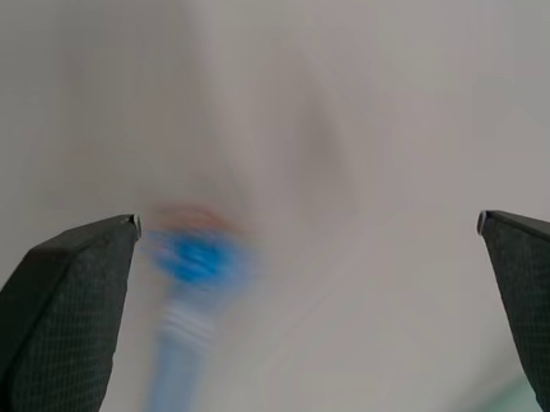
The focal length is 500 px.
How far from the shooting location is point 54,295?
67 mm

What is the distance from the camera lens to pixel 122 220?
0.097m

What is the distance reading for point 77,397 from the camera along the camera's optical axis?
0.073 m

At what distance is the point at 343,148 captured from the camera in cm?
15.8

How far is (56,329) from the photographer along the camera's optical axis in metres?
0.067

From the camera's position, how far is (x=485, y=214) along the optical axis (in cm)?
10.1

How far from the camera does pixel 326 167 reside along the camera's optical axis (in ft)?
0.512

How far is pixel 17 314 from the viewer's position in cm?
6.4

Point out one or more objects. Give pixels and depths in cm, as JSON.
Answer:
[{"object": "blue lollipop", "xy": [196, 261], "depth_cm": 14.3}]

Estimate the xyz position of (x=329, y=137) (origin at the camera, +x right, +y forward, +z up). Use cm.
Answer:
(1.7, 16.0, 2.2)

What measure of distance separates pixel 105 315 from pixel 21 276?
0.018 metres

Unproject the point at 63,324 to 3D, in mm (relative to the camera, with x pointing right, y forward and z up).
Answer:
(-28, 68, -16)

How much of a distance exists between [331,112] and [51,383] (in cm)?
12.0
